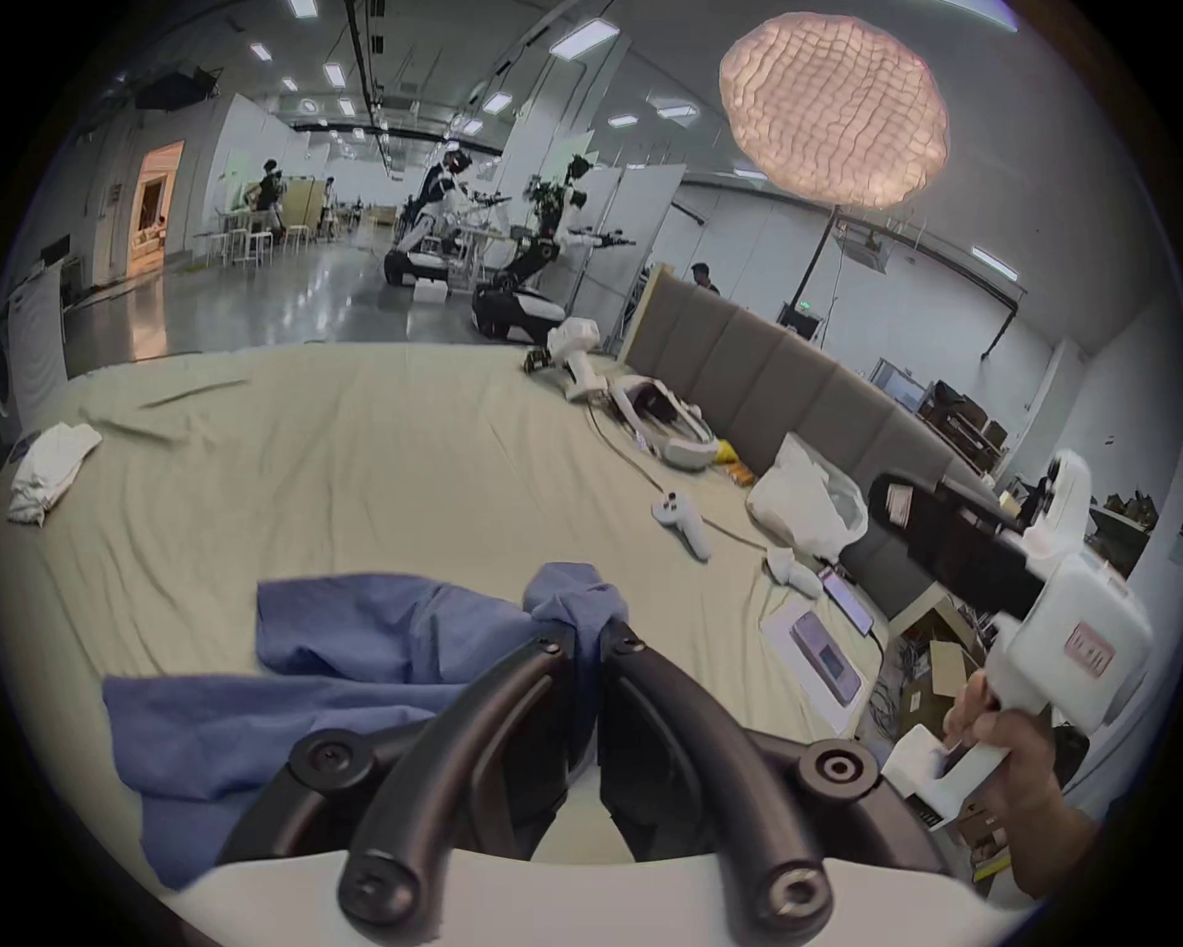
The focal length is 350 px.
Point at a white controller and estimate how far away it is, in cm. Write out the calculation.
Location: (682, 523)
Edges: (661, 499), (709, 543)
Span in pixels = √((709 - 661)² + (543 - 499)²) = 65 px
Real span ≈ 10.4 cm
Depth = focal length · real span / span in pixels = 350 · 10.4 / 65 = 56.0 cm
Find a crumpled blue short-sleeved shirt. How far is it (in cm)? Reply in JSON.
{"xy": [358, 646], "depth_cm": 22.9}
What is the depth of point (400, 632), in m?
0.255
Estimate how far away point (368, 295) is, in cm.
246.7
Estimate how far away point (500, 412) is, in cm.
63.6
